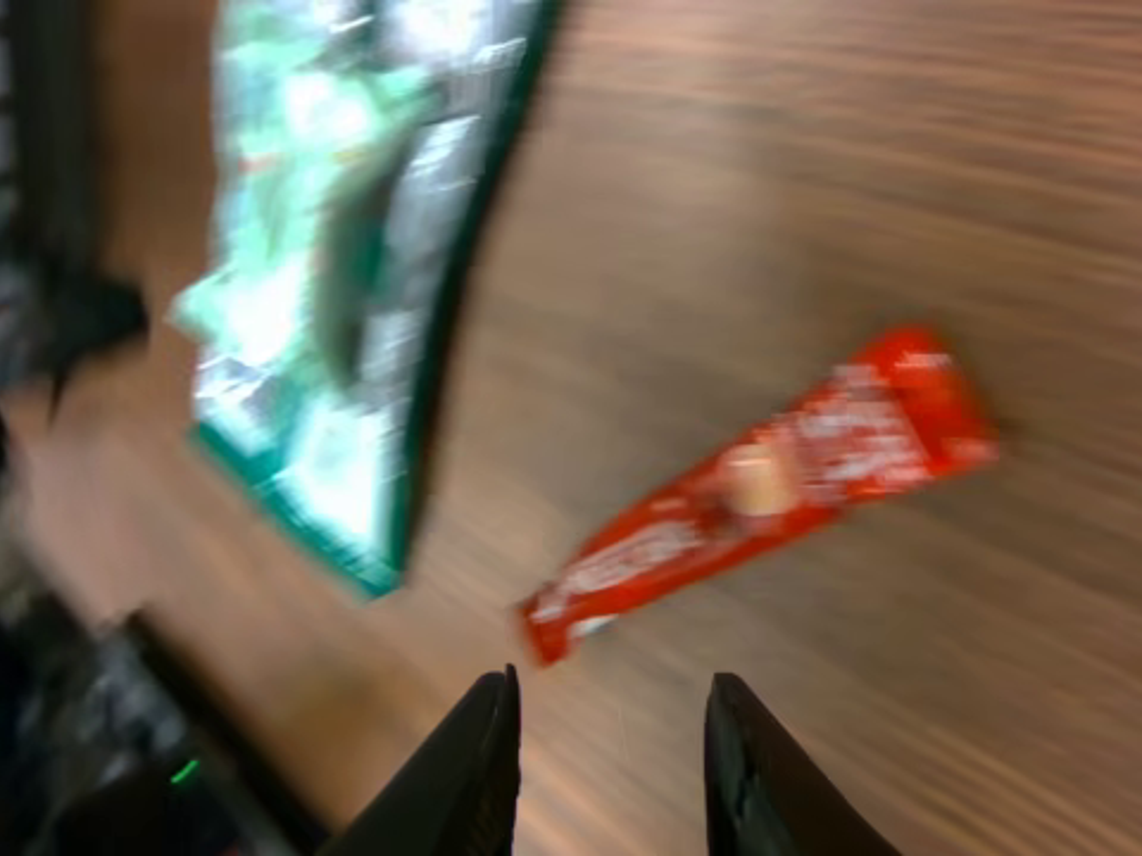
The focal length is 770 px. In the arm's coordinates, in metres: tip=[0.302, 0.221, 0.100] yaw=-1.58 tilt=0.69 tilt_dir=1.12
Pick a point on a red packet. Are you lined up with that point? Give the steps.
Red packet: pixel (774, 488)
Spot straight below the gripper: (892, 515)
Gap right in the picture ≈ -0.027 m
Gap up in the picture ≈ 0.005 m
Picture right, in the arm's axes = (cos(yaw), sin(yaw)) = (cos(-1.58), sin(-1.58)) = (-0.009, -1.000)
Picture up, in the arm's axes = (-sin(yaw), cos(yaw)) = (1.000, -0.009)
Move = gap right * picture right + gap up * picture up = -0.027 * (-0.009, -1.000) + 0.005 * (1.000, -0.009) = (0.005, 0.027) m
New position = tip + move = (0.302, 0.221) + (0.005, 0.027) = (0.307, 0.248) m
Length of the move = sqrt(0.005^2 + 0.027^2) = 0.027 m
Lined up (within 0.02 m)? 0.027 >= 0.02, so no
